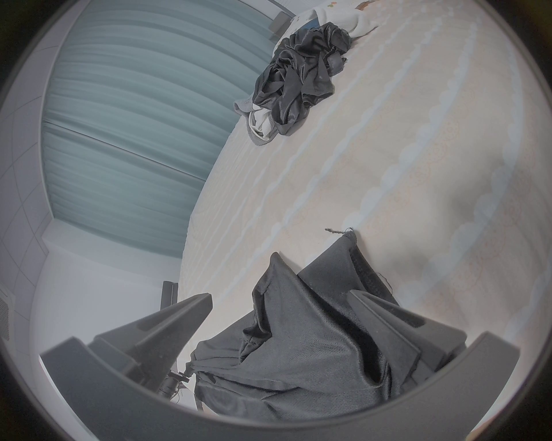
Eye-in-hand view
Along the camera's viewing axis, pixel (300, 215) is 7.5 inches out.
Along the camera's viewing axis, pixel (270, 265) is 7.8 inches out.
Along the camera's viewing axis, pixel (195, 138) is 46.7 inches out.
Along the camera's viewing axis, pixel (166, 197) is 58.3 inches out.
